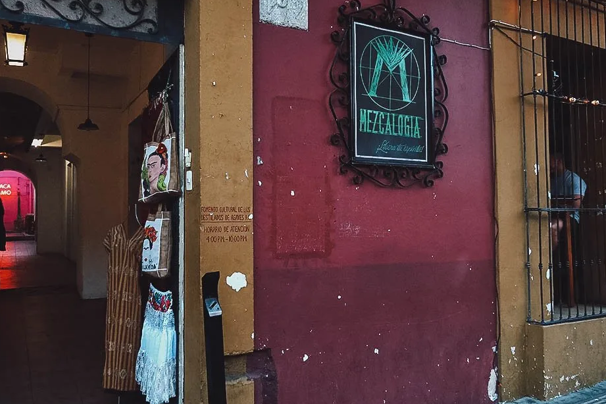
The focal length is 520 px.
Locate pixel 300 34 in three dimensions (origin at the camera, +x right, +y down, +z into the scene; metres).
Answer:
(-0.02, -1.14, 3.51)

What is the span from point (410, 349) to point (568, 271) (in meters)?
2.39

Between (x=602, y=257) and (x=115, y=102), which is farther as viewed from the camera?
(x=115, y=102)

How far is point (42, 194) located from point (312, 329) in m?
18.6

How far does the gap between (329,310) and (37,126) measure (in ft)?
39.1

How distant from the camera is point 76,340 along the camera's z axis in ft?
19.7

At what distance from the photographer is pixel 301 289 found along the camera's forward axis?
3436 mm

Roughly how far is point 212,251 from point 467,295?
7.41ft

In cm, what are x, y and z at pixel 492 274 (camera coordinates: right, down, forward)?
(161, 61, 440)

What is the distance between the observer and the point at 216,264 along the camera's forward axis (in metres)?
3.11

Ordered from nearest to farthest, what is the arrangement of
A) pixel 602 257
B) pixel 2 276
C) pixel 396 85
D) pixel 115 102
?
pixel 396 85
pixel 602 257
pixel 115 102
pixel 2 276

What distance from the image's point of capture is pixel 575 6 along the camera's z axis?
5.21 metres

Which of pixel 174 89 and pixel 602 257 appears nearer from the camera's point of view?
pixel 174 89

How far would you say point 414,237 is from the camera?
157 inches

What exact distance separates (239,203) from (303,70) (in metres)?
1.04

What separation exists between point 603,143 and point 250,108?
4.31 meters

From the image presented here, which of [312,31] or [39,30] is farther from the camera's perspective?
[39,30]

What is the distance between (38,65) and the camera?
7770mm

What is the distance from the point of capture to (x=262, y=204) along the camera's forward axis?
3321mm

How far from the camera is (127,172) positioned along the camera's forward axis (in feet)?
20.0

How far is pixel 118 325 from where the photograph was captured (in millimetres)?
3997

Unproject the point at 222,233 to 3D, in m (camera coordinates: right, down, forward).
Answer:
(-0.49, 0.19, 3.12)

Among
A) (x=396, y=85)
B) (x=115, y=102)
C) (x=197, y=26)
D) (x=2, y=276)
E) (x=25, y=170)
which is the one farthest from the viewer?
(x=25, y=170)
